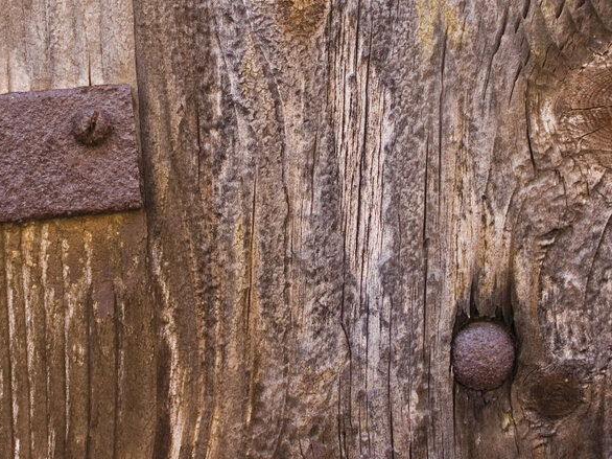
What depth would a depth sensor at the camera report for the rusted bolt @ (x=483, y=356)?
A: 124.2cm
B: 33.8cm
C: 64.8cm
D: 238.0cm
B: 33.8cm
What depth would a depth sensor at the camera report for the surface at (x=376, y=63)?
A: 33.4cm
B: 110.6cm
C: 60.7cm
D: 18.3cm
A: 33.4cm
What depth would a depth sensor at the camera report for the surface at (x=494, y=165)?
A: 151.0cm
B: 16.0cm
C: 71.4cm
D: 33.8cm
D: 33.8cm
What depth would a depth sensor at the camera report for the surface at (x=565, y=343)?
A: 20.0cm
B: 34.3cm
B: 34.3cm
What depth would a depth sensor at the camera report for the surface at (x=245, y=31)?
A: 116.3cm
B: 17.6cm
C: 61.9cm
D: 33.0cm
D: 33.0cm
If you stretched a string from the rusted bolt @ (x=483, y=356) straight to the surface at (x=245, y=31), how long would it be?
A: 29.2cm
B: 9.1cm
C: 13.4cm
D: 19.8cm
C: 13.4cm
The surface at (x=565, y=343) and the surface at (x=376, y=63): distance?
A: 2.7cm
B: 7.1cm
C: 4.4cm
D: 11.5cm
D: 11.5cm
